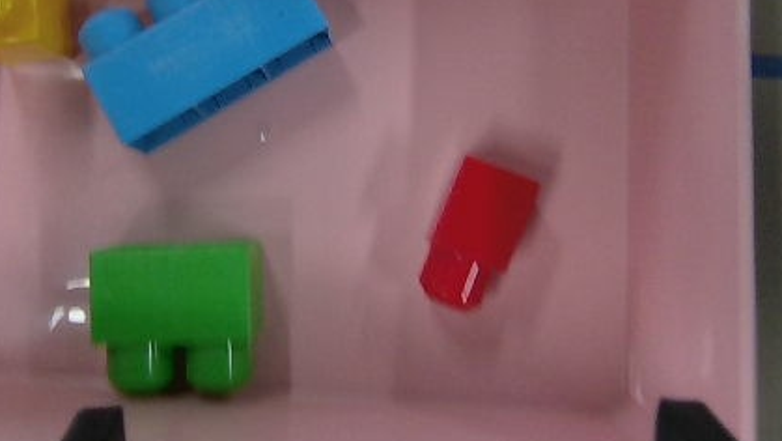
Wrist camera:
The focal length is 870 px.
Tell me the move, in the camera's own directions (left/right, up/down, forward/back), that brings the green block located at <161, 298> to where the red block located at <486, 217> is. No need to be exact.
14 cm to the right, 3 cm up, 2 cm forward
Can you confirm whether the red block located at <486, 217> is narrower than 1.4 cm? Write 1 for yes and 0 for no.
0
